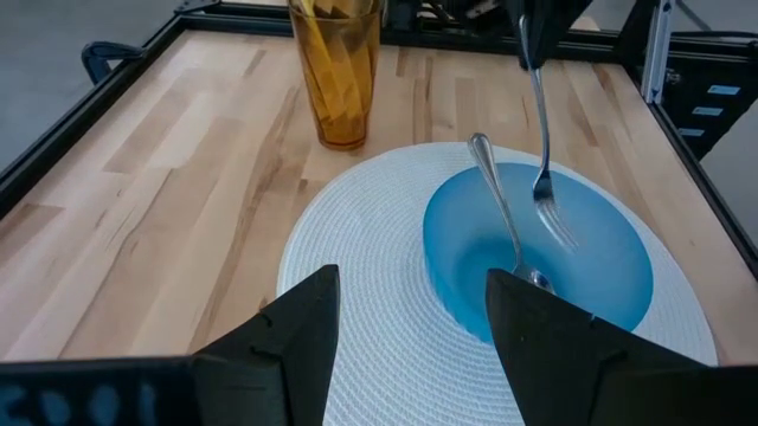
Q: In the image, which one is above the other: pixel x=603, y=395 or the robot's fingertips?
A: the robot's fingertips
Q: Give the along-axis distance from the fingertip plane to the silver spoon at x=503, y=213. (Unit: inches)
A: about 9.4 in
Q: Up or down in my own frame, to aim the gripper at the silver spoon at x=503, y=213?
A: down
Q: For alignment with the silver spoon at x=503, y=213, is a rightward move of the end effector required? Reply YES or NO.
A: YES
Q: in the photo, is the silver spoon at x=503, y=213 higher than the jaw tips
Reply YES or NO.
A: YES
